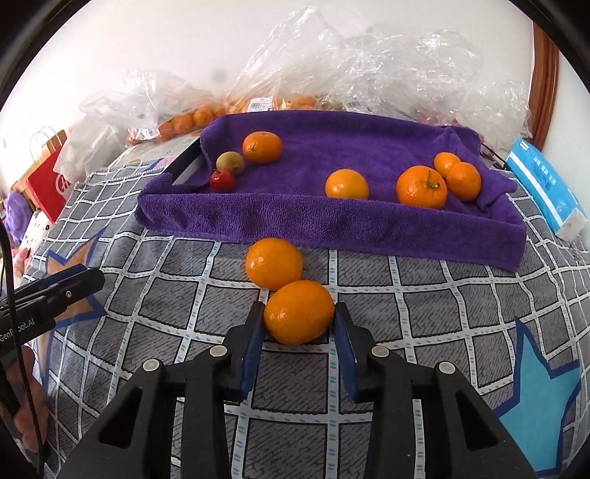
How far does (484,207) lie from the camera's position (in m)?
0.16

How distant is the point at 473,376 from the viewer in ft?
0.28

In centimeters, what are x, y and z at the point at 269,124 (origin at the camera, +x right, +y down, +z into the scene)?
(-4.1, -16.9, 26.8)

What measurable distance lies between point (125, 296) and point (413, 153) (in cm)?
32.6

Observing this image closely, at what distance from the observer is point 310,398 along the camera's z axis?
0.305 ft

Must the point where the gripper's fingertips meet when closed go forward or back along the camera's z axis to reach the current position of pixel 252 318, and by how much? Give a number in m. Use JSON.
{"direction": "back", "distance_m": 0.032}

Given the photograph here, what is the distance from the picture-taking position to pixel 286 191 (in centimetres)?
19.2

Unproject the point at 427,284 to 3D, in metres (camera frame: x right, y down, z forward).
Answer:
(0.084, 0.022, 0.132)

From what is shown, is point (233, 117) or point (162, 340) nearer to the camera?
point (162, 340)

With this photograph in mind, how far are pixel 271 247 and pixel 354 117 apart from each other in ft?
0.77

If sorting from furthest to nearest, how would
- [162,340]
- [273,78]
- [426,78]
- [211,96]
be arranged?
1. [211,96]
2. [273,78]
3. [426,78]
4. [162,340]

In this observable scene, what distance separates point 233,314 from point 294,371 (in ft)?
0.16

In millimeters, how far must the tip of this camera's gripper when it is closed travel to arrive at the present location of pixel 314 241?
47

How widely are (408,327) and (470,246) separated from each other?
78 millimetres

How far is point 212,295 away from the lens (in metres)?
0.13

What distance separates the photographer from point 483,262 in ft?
0.43

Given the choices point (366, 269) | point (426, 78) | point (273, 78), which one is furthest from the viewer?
point (273, 78)

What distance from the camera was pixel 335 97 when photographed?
0.28 metres

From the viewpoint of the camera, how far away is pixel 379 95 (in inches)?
10.39

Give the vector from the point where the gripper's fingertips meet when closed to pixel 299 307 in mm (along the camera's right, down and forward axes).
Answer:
(-1, -11, -30)

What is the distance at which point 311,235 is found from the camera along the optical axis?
14.5 cm

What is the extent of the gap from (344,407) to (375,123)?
0.31 m

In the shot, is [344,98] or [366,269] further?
[344,98]

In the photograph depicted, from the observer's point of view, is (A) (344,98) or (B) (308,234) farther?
(A) (344,98)

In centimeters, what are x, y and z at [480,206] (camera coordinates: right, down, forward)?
(17.4, -4.3, 16.4)

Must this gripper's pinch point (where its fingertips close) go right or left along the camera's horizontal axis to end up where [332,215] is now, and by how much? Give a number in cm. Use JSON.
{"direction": "right", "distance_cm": 1.9}

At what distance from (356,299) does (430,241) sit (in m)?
0.07
